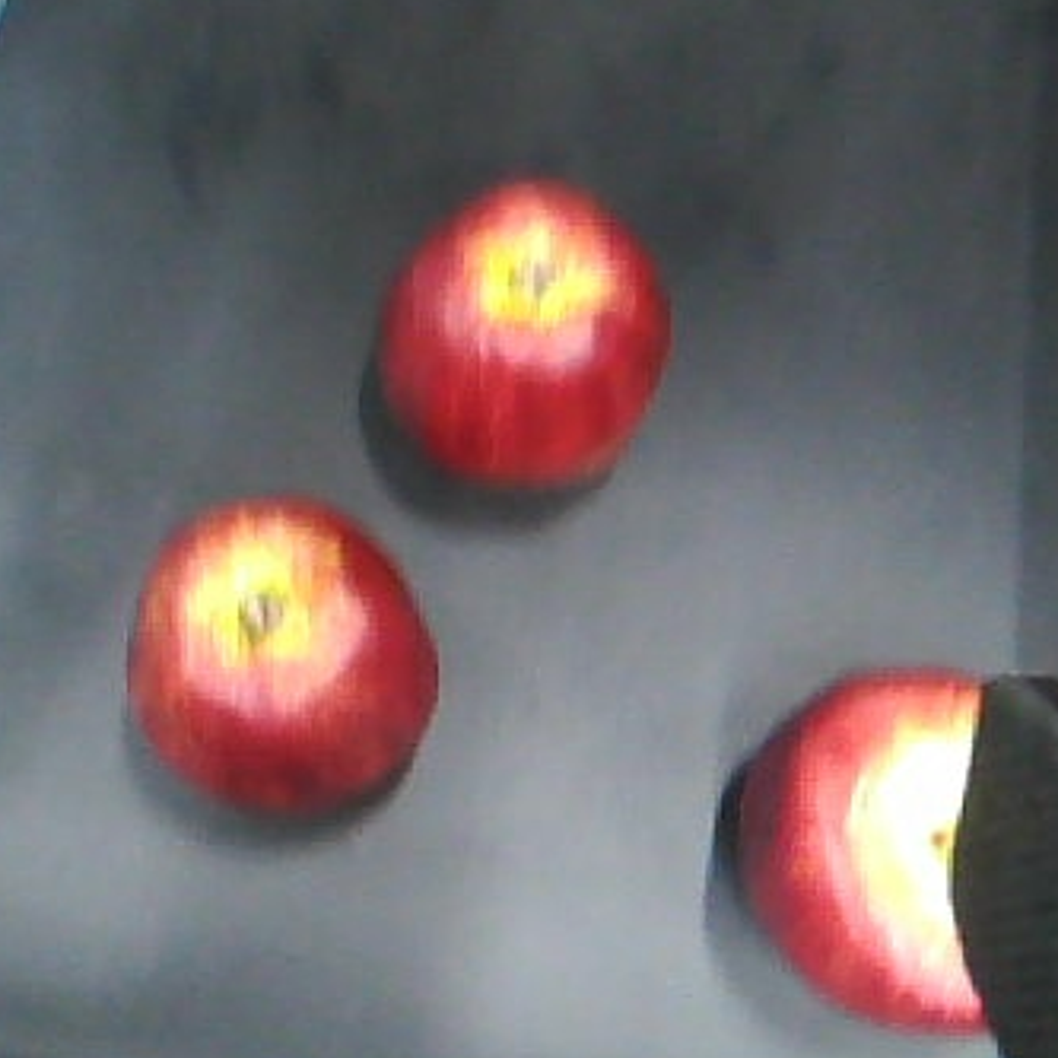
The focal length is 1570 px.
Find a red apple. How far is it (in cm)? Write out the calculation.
Location: (281, 652)
Opposite edges: (282, 500), (282, 811)
Apparent size = 811 - 500 = 311 px
Physical size ≈ 7.0 cm
Distance = focal length * physical size / apparent size = 1570 * 7.0 / 311 = 35.3 cm
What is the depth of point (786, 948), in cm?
35.2
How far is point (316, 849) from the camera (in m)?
0.40
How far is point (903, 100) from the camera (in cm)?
46.9
